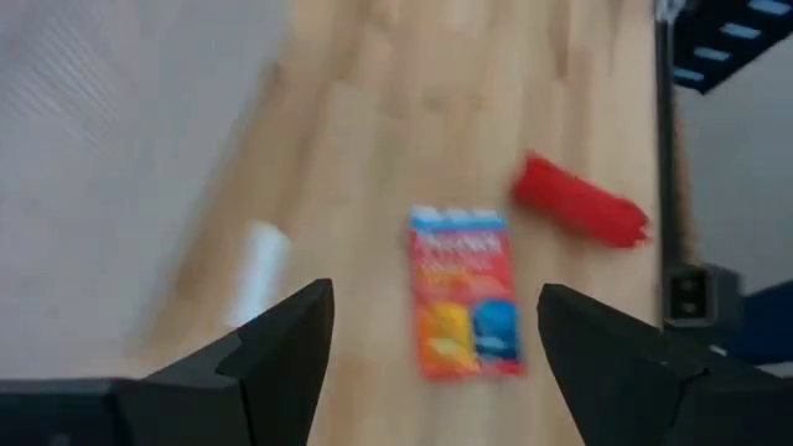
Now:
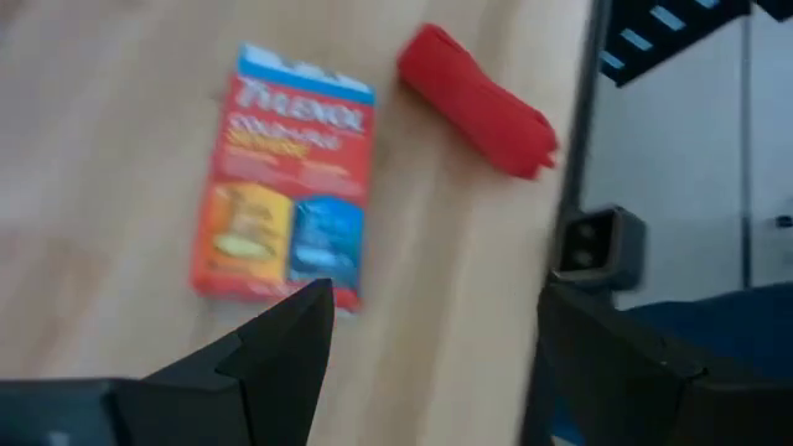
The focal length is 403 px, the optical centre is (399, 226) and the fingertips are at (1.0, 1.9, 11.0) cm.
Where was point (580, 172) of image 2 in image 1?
[675, 237]
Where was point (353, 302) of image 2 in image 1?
[518, 370]
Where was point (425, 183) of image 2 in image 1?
[549, 272]
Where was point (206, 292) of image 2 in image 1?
[430, 379]
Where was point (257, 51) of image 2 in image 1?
[421, 211]
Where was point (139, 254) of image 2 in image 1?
[383, 359]
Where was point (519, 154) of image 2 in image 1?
[617, 235]
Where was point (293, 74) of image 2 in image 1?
[447, 221]
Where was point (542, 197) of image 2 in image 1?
[645, 264]
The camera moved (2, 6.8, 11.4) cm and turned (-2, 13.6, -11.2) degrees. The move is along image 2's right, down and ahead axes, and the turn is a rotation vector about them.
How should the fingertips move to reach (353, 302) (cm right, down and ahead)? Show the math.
In image 1: (518, 370)
Lens distortion: small
Without the rotation = (518, 370) rotated by (2, -13.6, 11.2) degrees = (392, 360)
Shift in y = 360 - 302 = 58 px
Pixels from centre = 360 - 226 = 134 px
Depth = (focal length · move down - pixels from centre · move ahead) / shift = (403 · 6.8 - 134 · 11.4) / 58 = (2740.4 - 1527.6) / 58 = 1212.8 / 58 = 20.9 cm
Right of the camera = (x - centre x) · depth / focal length = (353 - 399) · 20.9 / 403 = -2.4 cm
Down from the camera = (y - centre y) · depth / focal length = (302 - 226) · 20.9 / 403 = 3.9 cm
Offset = (right, down, depth) - fingertips = (-2.4, 3.9, 20.9) - (1.0, 1.9, 11.0) = (-3.4, 2.0, 9.9) cm
Is that point where the fingertips would close? no
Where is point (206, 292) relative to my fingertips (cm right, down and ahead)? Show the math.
In image 1: (430, 379)
Lens distortion: small
Without the rotation = (430, 379) rotated by (2, -13.6, 11.2) degrees = (305, 360)
Shift in x = 305 - 206 = 99 px
Pixels from centre = 305 - 399 = -94 px
Depth = (focal length · move right - pixels from centre · move ahead) / shift = (403 · 2 - (-94) · 11.4) / 99 = (806 - (-1071.6)) / 99 = 1877.6 / 99 = 19.0 cm
Right of the camera = (x - centre x) · depth / focal length = (206 - 399) · 19.0 / 403 = -9.1 cm
Down from the camera = (y - centre y) · depth / focal length = (292 - 226) · 19.0 / 403 = 3.1 cm
Offset = (right, down, depth) - fingertips = (-9.1, 3.1, 19.0) - (1.0, 1.9, 11.0) = (-10.1, 1.2, 8.0) cm
Is that point where the fingertips would close? no
